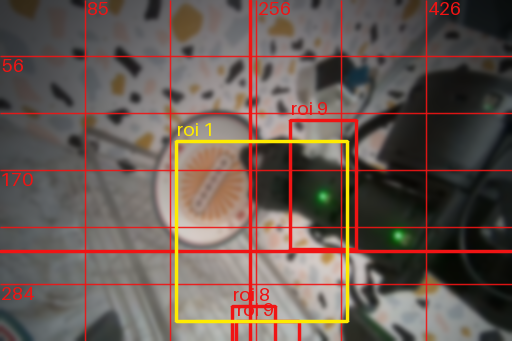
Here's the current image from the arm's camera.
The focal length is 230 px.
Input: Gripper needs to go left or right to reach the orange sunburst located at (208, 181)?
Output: Looks like left.
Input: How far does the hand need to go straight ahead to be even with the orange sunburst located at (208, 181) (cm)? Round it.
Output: About 23 cm along the axis.
